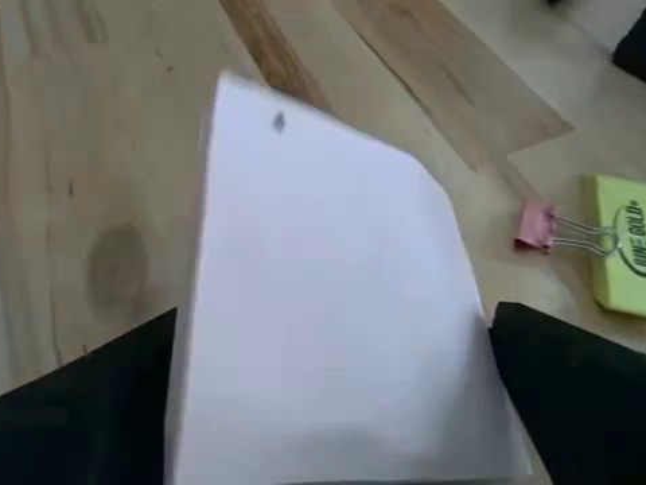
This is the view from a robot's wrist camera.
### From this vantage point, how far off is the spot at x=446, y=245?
Around 11.0 cm.

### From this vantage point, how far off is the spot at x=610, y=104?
Around 13.7 cm.

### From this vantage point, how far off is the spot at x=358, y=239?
Around 9.5 cm.

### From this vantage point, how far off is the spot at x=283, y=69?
Around 13.9 cm.

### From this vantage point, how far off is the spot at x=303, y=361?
Around 7.4 cm.

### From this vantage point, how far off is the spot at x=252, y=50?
Around 14.3 cm.

